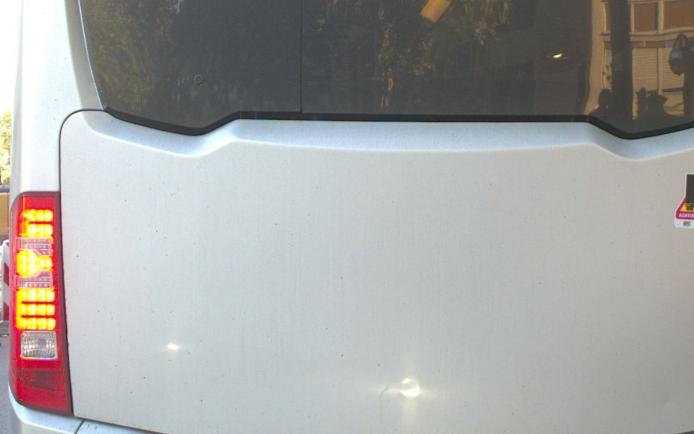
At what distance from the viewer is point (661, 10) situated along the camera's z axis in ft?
20.1

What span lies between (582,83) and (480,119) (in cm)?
33

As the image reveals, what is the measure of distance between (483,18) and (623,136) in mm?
556

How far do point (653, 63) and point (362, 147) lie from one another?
3.03 feet

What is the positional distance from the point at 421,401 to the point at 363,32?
3.72 feet

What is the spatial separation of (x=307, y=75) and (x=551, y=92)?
2.46ft

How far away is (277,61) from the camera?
6065 mm

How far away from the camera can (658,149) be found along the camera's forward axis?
6.06m

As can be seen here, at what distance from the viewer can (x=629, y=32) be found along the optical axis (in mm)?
6088

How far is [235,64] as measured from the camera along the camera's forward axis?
6042 mm

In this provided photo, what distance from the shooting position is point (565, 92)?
20.0 ft

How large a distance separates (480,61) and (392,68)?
0.90 feet

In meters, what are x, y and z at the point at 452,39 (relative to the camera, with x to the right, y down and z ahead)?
(0.32, -0.53, 6.06)

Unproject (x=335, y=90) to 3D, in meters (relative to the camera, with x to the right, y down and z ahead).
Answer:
(-0.04, -0.38, 6.07)

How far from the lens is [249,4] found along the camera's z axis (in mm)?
6067

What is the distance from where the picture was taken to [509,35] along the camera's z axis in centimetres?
606

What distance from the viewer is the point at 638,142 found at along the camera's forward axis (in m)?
6.07

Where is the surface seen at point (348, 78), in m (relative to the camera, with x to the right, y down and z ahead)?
(0.01, -0.42, 6.06)
